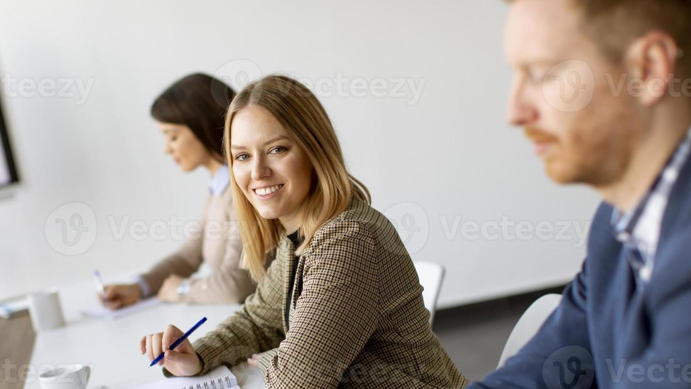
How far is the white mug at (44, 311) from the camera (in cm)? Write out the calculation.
Endpoints: (41, 291), (50, 330)
True size ≈ 11.9 cm
Size in pixels = √((50 - 41)² + (330 - 291)²) = 40 px
Focal length ≈ 770 px
Depth = focal length · true size / size in pixels = 770 · 11.9 / 40 = 229.1 cm
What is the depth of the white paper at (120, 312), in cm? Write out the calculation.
Endpoints: (80, 314), (160, 303)
True size ≈ 25.4 cm
Size in pixels = √((160 - 80)² + (314 - 303)²) = 81 px
Depth = focal length · true size / size in pixels = 770 · 25.4 / 81 = 241.5 cm
